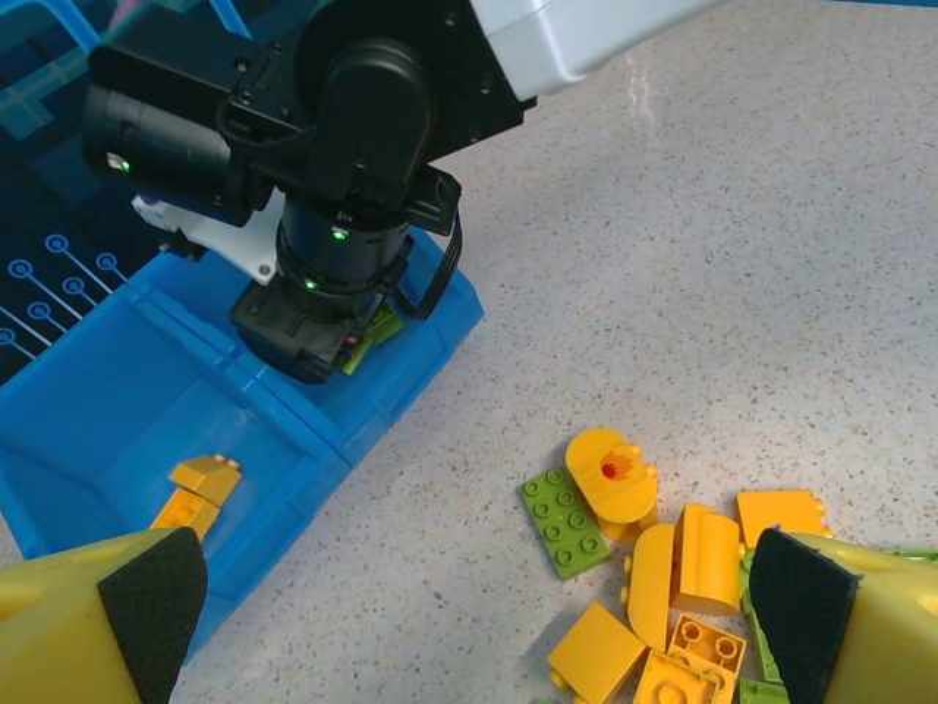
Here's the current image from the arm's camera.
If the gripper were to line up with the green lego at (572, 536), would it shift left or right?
Right for the green lego at (572, 536).
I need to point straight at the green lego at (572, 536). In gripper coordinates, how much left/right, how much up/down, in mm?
The gripper should go 56 mm right and 176 mm down.
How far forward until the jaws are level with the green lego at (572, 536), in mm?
Roughly 183 mm.
